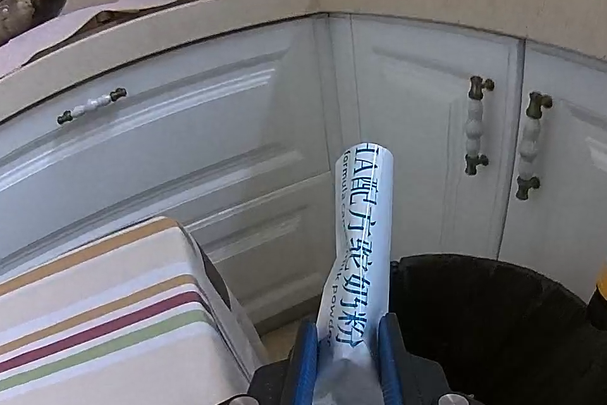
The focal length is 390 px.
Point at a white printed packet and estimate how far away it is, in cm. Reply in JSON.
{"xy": [357, 291], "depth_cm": 11.8}
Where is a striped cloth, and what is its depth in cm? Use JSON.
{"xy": [58, 388], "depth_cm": 18.6}
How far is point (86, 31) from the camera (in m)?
0.450
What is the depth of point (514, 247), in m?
0.453
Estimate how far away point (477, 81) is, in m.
0.362
